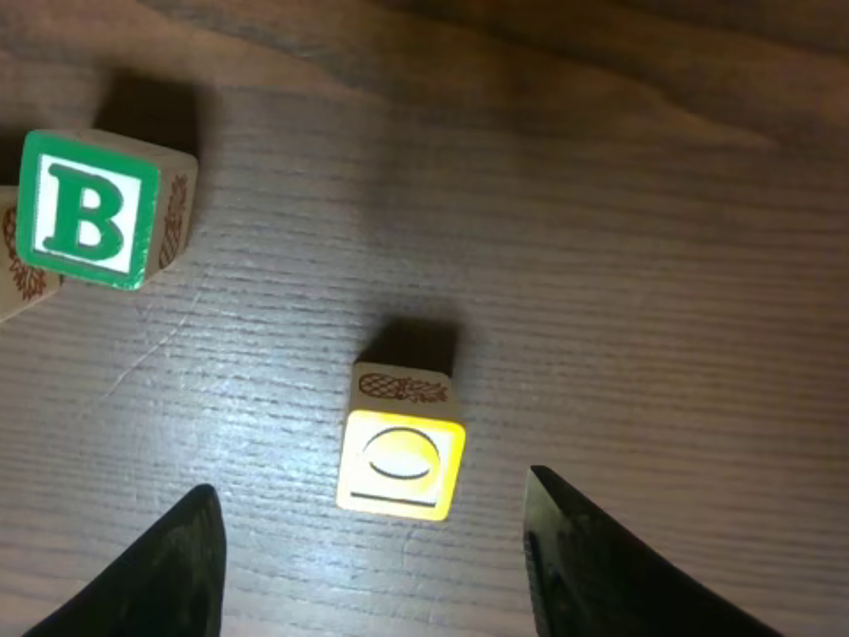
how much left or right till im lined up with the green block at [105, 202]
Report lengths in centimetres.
left: 5.6 centimetres

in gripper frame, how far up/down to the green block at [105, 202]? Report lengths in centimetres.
up: 4.1 centimetres

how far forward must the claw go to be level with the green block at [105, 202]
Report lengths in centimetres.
5.3 centimetres

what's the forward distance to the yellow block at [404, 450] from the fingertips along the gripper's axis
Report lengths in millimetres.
45 millimetres

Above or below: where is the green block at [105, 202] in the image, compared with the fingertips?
above

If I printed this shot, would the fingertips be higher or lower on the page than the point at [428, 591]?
higher

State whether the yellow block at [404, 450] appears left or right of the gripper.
right

